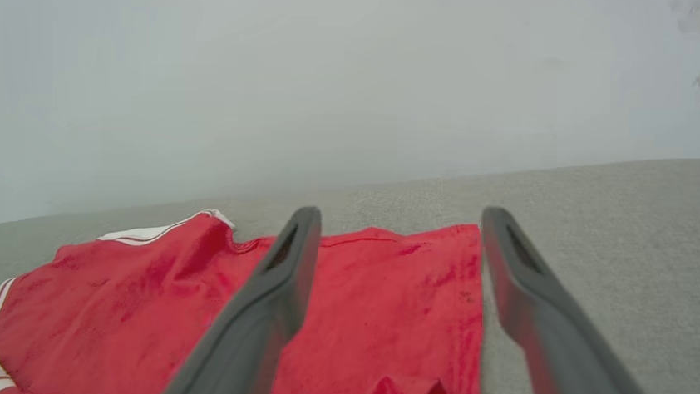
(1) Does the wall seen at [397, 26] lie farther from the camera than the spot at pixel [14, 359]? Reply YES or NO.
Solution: YES
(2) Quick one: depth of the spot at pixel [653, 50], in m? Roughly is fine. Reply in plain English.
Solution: The distance between the lens and the spot at pixel [653, 50] is 0.46 meters.
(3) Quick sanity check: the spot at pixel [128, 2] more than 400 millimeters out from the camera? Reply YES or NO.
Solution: YES
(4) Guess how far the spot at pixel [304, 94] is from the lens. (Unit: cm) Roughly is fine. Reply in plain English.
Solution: Seen from the camera, the spot at pixel [304, 94] lies at a depth of 60 centimeters.
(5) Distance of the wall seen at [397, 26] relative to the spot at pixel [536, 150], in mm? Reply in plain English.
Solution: distance from the spot at pixel [536, 150] to the wall seen at [397, 26] is roughly 264 millimeters
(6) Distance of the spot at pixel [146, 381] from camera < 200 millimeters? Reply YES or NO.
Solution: NO
